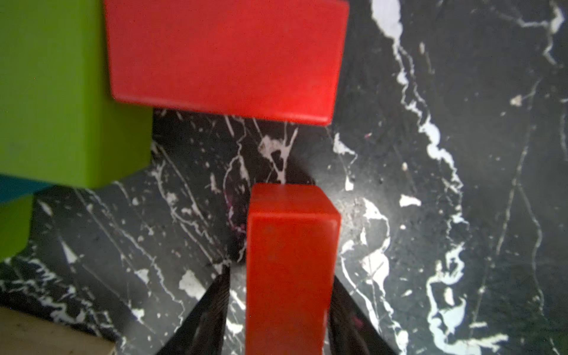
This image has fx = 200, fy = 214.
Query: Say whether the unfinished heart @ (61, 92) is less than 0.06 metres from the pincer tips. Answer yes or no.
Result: No.
